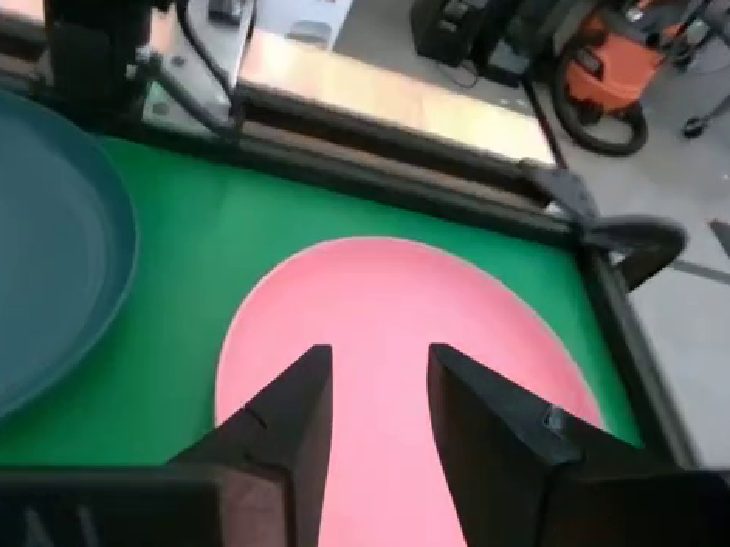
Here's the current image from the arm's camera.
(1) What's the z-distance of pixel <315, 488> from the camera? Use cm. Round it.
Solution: 8
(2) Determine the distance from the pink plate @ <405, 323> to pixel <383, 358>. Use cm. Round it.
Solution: 3
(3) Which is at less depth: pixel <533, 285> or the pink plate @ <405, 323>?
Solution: pink plate @ <405, 323>
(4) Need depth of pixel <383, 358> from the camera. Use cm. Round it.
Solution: 27
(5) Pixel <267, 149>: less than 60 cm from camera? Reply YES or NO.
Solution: YES
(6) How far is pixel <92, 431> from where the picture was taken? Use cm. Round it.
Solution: 20
